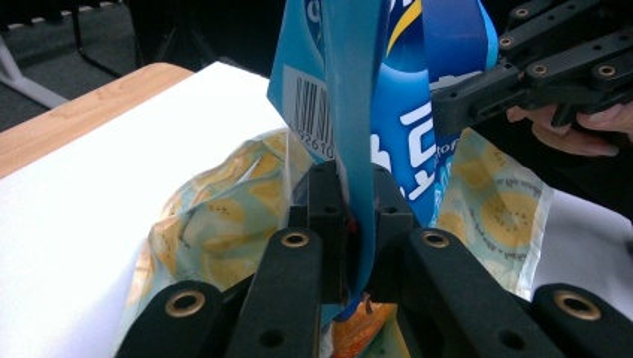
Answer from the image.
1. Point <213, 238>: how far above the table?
around 1.4 inches
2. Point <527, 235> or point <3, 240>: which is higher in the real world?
point <527, 235>
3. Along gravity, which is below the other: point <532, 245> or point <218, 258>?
point <218, 258>
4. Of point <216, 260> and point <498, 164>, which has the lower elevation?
point <216, 260>
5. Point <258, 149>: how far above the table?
around 2.2 inches
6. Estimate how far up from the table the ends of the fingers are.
around 5.2 inches
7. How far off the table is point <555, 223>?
around 0.0 inches
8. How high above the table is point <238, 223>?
around 1.5 inches
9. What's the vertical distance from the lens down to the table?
around 8.5 inches
